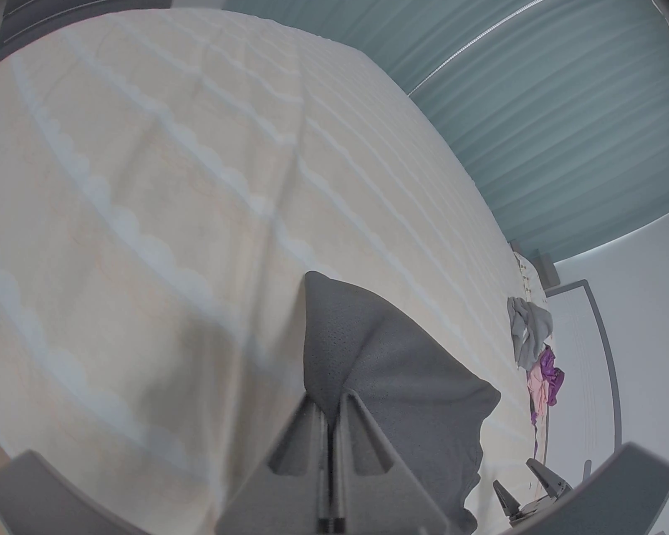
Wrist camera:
pixel column 255, row 246 camera distance (meters): 0.136
depth of pixel column 373, row 162 (meters): 0.290
pixel column 486, row 155 distance from pixel column 255, row 246 (meters): 1.603
camera range to pixel column 345, row 191 (meters): 0.220
pixel column 151, row 160 camera range (meters): 0.106
distance pixel column 493, row 188 to pixel column 373, row 162 (meters): 1.464
pixel column 455, row 268 distance to camera (meters): 0.341
